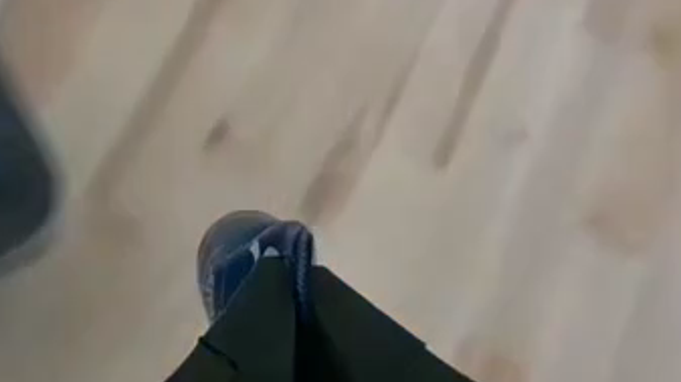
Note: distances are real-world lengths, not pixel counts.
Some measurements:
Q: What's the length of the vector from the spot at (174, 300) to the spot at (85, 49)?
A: ~6.0 inches
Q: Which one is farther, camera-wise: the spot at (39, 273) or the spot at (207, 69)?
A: the spot at (207, 69)
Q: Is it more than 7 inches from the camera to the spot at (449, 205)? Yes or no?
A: yes
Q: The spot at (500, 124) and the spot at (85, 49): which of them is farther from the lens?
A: the spot at (500, 124)
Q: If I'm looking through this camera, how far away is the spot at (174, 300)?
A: ~13.3 inches
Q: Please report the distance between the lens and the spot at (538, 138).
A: ~16.6 inches
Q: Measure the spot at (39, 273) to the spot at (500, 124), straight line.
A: ~11.1 inches
